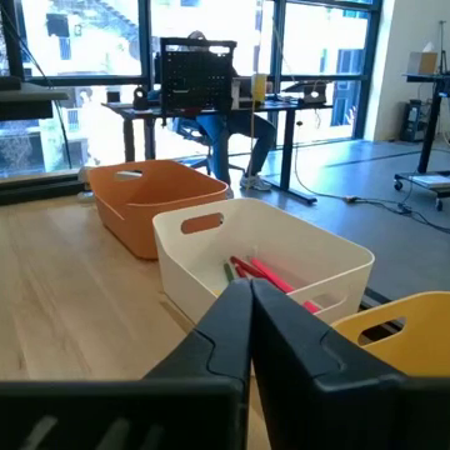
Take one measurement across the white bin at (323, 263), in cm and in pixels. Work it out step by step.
Actual span ≈ 20.4 cm
Edge pixels: (159, 260), (372, 262)
Span in pixels = √((372 − 159)² + (262 − 260)²) = 213 px
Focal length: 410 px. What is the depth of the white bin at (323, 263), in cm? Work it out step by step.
Depth = focal length × actual span ÷ span in pixels = 410 × 20.4 ÷ 213 = 39.3 cm
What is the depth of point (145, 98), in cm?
248.9
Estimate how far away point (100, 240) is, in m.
0.559
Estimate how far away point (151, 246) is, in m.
0.496
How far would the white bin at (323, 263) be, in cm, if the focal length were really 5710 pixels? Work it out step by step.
Depth = focal length × actual span ÷ span in pixels = 5710 × 20.4 ÷ 213 = 546.9 cm
